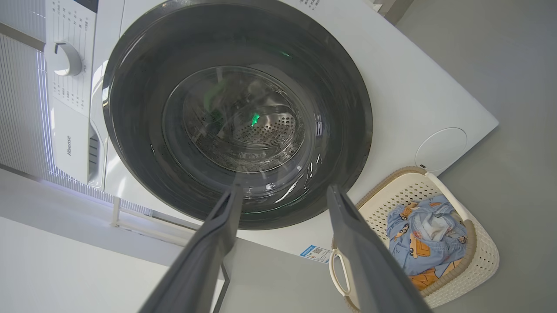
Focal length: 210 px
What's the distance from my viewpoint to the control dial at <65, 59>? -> 311 mm
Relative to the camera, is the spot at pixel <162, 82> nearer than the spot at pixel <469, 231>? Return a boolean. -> False
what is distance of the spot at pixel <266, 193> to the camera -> 488 mm
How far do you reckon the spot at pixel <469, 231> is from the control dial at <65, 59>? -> 644 mm
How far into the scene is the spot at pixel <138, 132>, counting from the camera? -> 385 mm
